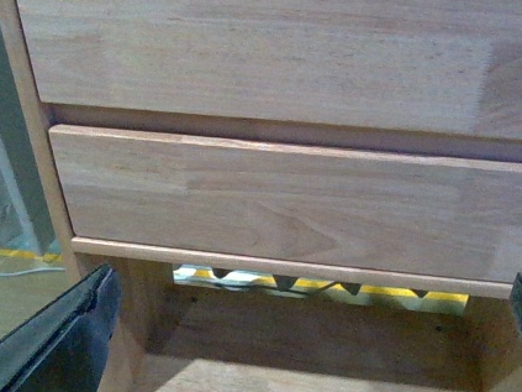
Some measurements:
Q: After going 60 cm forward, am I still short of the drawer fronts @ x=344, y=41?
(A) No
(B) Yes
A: A
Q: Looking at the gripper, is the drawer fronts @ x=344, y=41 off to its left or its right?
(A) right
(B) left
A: A
